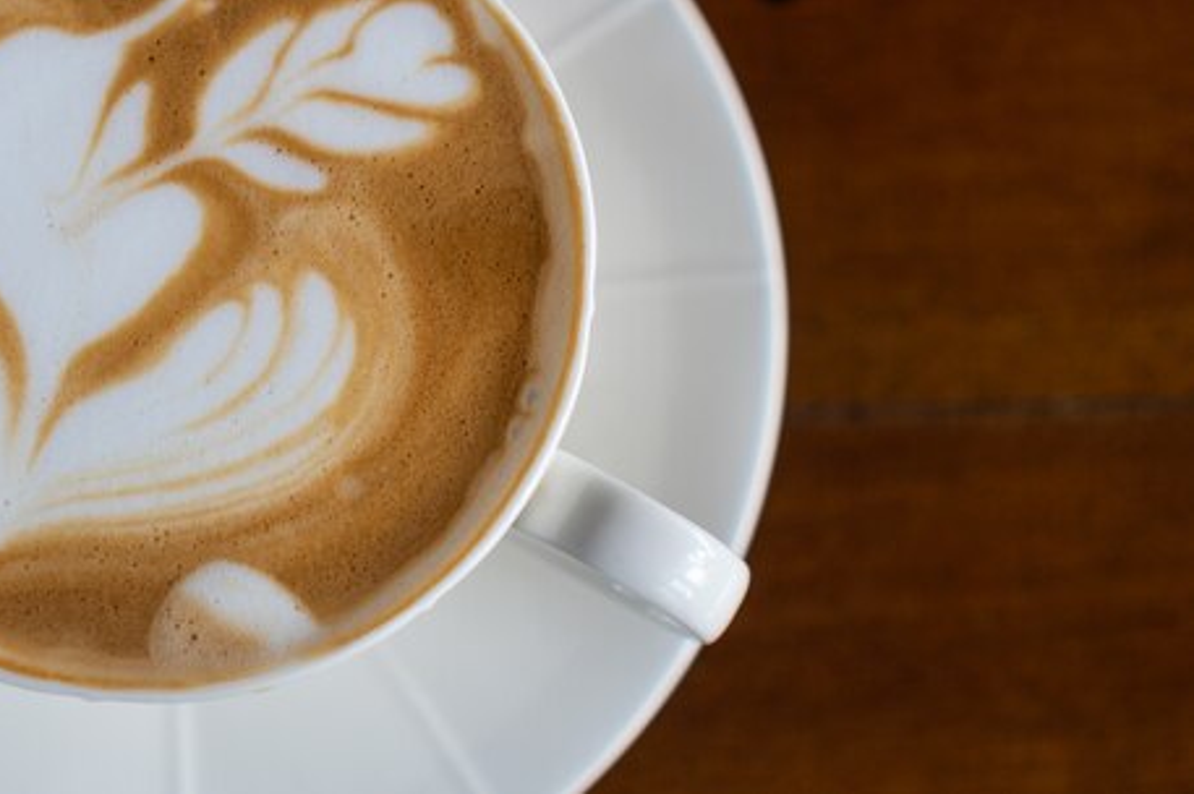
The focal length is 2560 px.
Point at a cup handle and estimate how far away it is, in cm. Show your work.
Position in the image: (636, 547)
Edges: (539, 484), (735, 609)
Size in pixels = √((735 − 539)² + (609 − 484)²) = 232 px
Actual size ≈ 2.5 cm
Depth = focal length × actual size / size in pixels = 2560 × 2.5 / 232 = 27.6 cm
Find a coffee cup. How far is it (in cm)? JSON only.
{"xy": [158, 280], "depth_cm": 28.3}
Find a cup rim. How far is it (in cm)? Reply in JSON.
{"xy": [286, 667], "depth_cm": 27.7}
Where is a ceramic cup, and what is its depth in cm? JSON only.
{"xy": [526, 497], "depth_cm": 27.7}
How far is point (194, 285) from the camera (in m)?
0.283
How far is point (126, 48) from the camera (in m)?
0.285
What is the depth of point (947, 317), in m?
0.334
